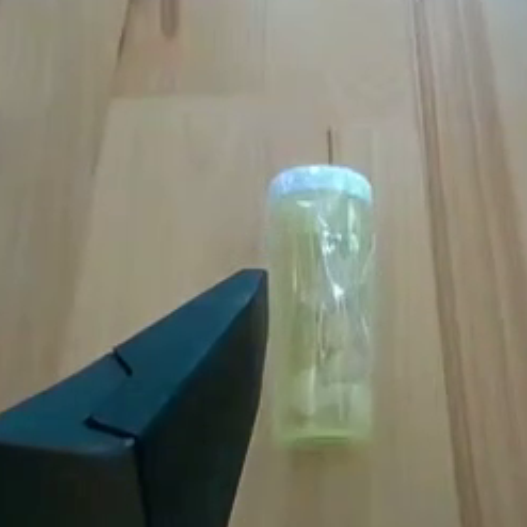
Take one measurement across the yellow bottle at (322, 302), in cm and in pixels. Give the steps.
Actual span ≈ 6.8 cm
Endpoints: (322, 167), (322, 442)
Apparent span = 442 - 167 = 275 px
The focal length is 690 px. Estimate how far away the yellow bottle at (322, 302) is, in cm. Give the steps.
Depth = focal length · actual span / apparent span = 690 · 6.8 / 275 = 17.1 cm
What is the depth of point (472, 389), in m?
0.164
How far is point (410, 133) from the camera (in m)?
0.205
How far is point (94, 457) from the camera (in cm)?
5.2
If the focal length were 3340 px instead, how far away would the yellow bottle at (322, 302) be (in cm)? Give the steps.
Depth = focal length · actual span / apparent span = 3340 · 6.8 / 275 = 82.6 cm
